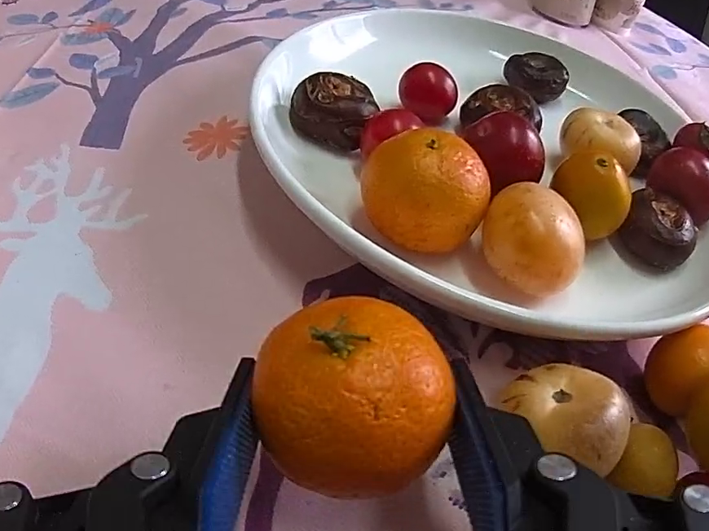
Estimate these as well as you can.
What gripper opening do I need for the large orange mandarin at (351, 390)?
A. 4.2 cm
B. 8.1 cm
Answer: A. 4.2 cm
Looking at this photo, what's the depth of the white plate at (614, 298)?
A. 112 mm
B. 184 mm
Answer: B. 184 mm
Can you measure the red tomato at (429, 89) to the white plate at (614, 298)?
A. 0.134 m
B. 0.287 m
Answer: A. 0.134 m
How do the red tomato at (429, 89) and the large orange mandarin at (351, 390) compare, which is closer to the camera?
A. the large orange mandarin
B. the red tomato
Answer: A. the large orange mandarin
